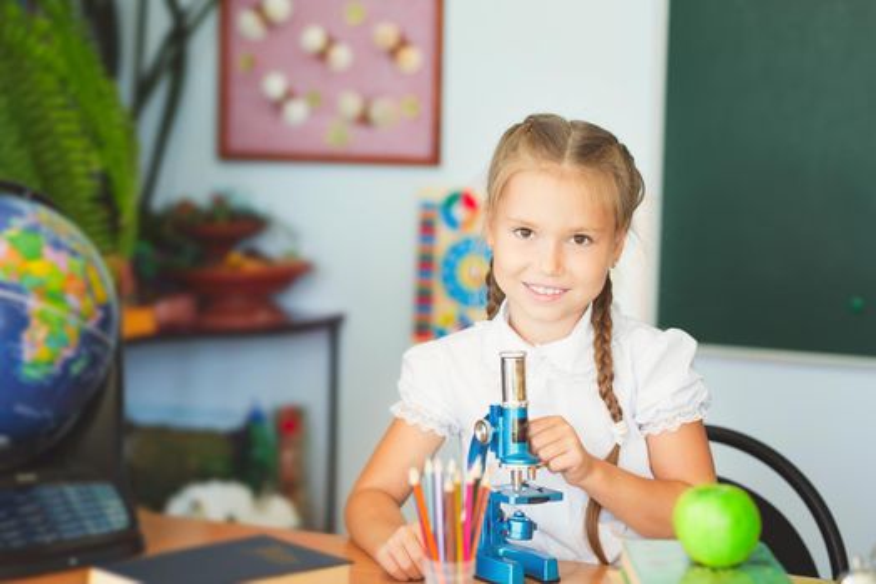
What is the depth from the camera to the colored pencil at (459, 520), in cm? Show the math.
Edges: (458, 468), (460, 562)
True size parallel to the image plane ≈ 8.8 cm
Apparent size = √((460 − 458)² + (562 − 468)²) = 94 px
Focal length ≈ 1270 px
Distance from the camera = focal length × true size / apparent size = 1270 × 8.8 / 94 = 118.9 cm
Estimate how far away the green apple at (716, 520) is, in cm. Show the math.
Edges: (672, 524), (761, 524)
True size parallel to the image plane ≈ 8.3 cm
Apparent size = 761 − 672 = 89 px
Distance from the camera = focal length × true size / apparent size = 1270 × 8.3 / 89 = 118.4 cm
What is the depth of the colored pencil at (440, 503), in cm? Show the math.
Edges: (437, 457), (441, 561)
True size parallel to the image plane ≈ 9.7 cm
Apparent size = √((441 − 437)² + (561 − 457)²) = 104 px
Distance from the camera = focal length × true size / apparent size = 1270 × 9.7 / 104 = 118.5 cm
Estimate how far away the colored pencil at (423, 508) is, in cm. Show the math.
Edges: (412, 467), (433, 561)
True size parallel to the image plane ≈ 9.1 cm
Apparent size = √((433 − 412)² + (561 − 467)²) = 96 px
Distance from the camera = focal length × true size / apparent size = 1270 × 9.1 / 96 = 120.4 cm
